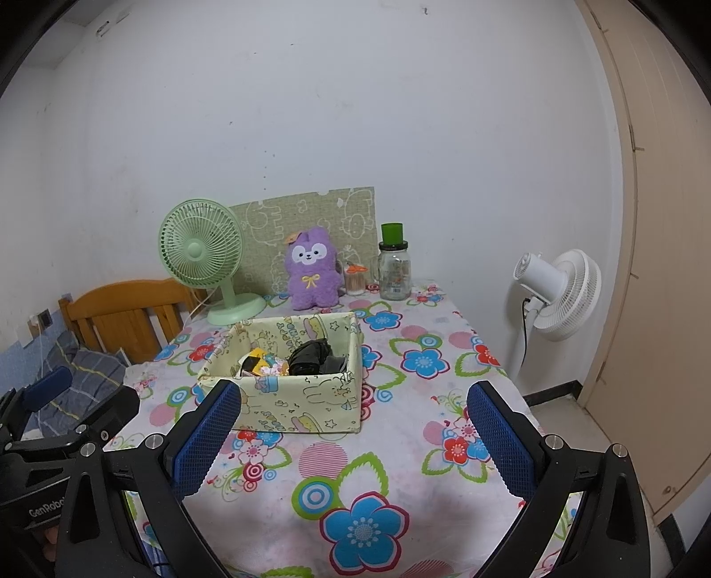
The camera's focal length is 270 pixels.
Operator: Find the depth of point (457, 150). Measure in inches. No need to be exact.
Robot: 26 inches
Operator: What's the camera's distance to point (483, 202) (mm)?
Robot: 711 millimetres
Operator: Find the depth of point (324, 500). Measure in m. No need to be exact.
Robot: 0.23 metres
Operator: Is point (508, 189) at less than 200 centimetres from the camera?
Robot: yep
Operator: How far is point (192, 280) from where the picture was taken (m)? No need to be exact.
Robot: 0.56 metres
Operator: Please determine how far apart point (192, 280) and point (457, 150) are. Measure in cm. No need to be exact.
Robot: 78 centimetres
